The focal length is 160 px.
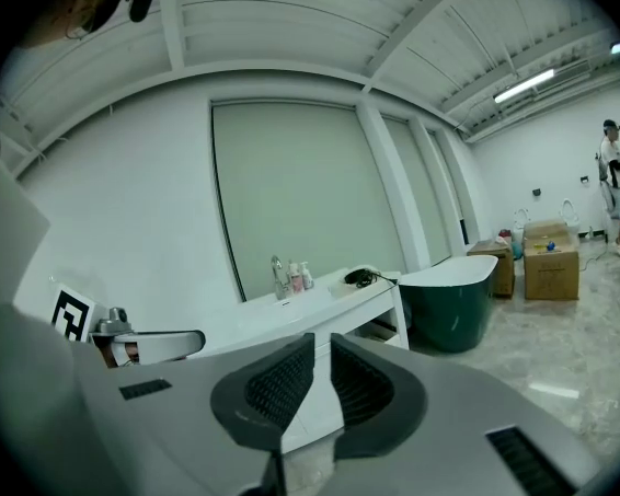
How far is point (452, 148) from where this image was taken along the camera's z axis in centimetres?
199.5

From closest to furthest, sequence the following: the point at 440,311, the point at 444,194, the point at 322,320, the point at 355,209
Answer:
1. the point at 322,320
2. the point at 440,311
3. the point at 355,209
4. the point at 444,194

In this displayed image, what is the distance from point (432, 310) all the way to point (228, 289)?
126.8cm

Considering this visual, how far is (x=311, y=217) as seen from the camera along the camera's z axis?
52.37 inches

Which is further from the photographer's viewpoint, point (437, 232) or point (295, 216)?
point (437, 232)

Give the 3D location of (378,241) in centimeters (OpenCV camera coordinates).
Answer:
(66.0, -6.5, 151.8)

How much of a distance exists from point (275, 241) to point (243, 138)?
939 mm

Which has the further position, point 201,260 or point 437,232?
point 437,232

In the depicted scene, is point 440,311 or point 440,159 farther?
point 440,159

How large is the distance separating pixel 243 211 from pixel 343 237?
82.9 centimetres

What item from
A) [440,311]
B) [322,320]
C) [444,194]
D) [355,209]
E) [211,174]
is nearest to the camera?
[322,320]

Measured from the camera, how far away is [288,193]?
4.244ft

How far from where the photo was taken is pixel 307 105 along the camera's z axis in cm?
146.7

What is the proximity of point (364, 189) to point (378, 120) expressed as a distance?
3.027 feet

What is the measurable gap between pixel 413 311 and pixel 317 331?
75.4 centimetres

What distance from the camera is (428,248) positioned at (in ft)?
5.82

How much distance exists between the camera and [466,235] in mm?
2069

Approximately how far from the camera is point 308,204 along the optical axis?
1.33 meters

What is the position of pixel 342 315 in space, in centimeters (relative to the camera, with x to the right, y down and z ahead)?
(12.8, 27.2, 62.4)

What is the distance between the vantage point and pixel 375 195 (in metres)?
1.57

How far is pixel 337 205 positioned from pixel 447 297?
1082 mm

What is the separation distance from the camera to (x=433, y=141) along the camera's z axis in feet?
6.92

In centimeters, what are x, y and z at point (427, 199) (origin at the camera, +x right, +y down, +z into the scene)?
(157.1, -65.8, 188.1)
